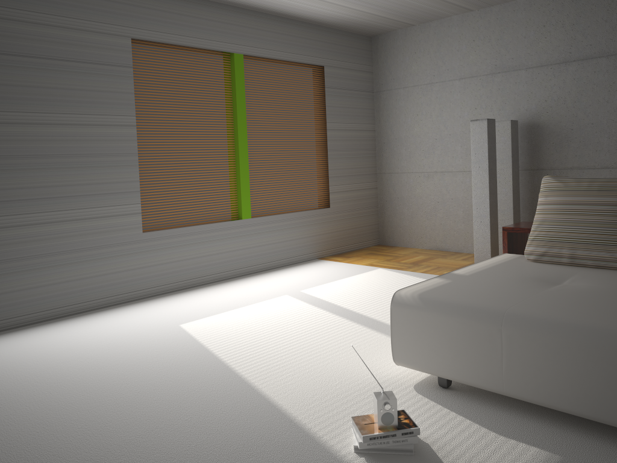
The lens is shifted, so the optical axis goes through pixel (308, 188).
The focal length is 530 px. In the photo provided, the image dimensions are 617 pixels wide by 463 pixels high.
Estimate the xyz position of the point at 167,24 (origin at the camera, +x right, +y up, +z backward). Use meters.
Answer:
(-1.47, 1.71, -5.54)

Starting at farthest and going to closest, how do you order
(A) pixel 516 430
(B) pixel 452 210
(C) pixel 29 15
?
(B) pixel 452 210 > (C) pixel 29 15 > (A) pixel 516 430

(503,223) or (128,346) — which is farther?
(503,223)

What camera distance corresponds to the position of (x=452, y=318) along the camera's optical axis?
9.23 ft

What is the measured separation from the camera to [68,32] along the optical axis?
15.8 feet

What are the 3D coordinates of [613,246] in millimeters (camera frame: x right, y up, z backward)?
(1953, -372, -3415)

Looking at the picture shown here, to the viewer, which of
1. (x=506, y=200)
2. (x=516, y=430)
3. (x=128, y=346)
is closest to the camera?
(x=516, y=430)

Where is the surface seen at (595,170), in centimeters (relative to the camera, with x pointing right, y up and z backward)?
(320, 20, -594)

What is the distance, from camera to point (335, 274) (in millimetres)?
6152

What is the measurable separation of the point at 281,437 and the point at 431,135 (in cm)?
553

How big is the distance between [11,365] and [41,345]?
1.31 feet

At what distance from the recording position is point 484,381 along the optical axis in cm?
270

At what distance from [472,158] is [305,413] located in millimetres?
3976

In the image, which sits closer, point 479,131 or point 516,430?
point 516,430

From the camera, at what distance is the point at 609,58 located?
5774mm

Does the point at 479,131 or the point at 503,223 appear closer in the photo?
the point at 479,131

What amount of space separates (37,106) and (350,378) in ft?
11.5

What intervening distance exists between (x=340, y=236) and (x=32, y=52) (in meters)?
4.43

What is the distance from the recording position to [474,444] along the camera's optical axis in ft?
7.85

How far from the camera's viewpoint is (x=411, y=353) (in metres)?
3.01

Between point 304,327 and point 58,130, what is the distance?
2791mm

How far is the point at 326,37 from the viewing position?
7276mm

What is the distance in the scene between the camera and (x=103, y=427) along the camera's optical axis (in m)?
2.70
